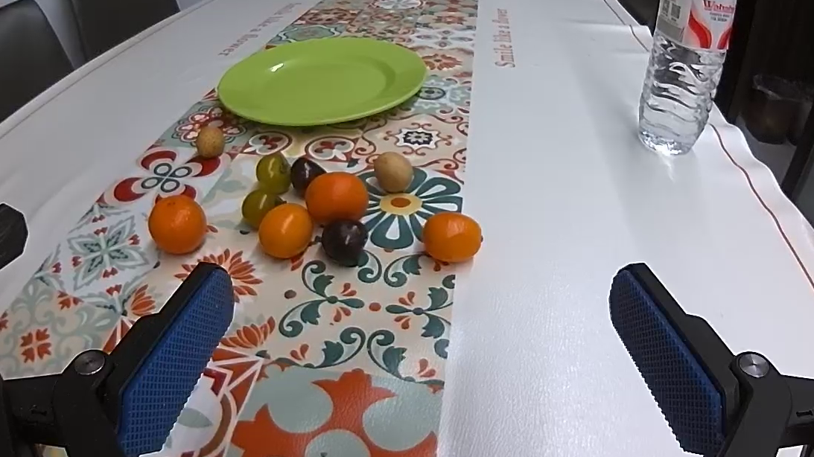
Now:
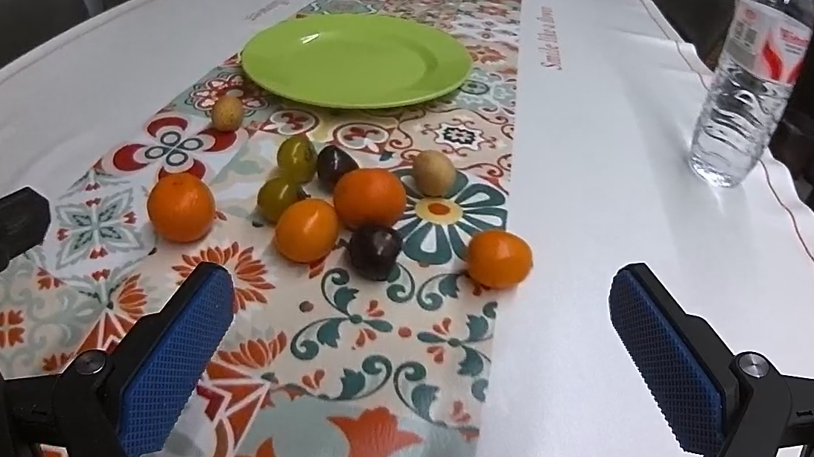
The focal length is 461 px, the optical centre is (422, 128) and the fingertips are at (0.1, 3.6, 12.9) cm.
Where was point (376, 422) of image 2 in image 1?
[354, 382]
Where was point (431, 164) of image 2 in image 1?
[389, 164]
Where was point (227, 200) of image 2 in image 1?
[217, 215]
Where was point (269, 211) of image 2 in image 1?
[252, 219]
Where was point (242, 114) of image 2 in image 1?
[223, 141]
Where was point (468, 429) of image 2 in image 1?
[434, 382]
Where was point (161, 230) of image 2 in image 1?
[162, 246]
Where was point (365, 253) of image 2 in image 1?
[336, 244]
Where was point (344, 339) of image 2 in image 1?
[323, 316]
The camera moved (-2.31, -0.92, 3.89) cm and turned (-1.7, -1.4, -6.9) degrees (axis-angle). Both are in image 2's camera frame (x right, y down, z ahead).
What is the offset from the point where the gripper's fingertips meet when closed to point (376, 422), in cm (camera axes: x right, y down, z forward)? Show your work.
Match in image 1: (354, 382)
Lens distortion: too large to triangulate
Estimated depth ~ 16.1 cm
Right of the camera ~ -1.9 cm
Down from the camera ~ 12.1 cm
From the fingertips = (right, down, depth) - fingertips = (-1.9, 12.1, 16.1) - (0.1, 3.6, 12.9) = (-2.0, 8.5, 3.2) cm
Is that point where the fingertips would close? no
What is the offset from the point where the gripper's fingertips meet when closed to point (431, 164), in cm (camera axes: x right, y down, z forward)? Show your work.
Match in image 1: (389, 164)
Lens distortion: small
Without the rotation = (389, 164) rotated by (1.7, 1.4, 6.9) degrees = (397, 147)
Parallax in x = 397 - 431 = -34 px
Pixels from centre = 397 - 422 = -25 px
Depth = (focal length * move right - pixels from centre * move ahead) / parallax = (461 * (-2.31) - (-25) * 3.89) / (-34) = (-1064.91 - (-97.25)) / (-34) = -967.66 / (-34) = 28.5 cm
Right of the camera = (x - centre x) * depth / focal length = (431 - 422) * 28.5 / 461 = 0.6 cm
Down from the camera = (y - centre y) * depth / focal length = (164 - 128) * 28.5 / 461 = 2.2 cm
From the fingertips = (right, down, depth) - fingertips = (0.6, 2.2, 28.5) - (0.1, 3.6, 12.9) = (0.5, -1.4, 15.6) cm
Is that point where the fingertips would close? no
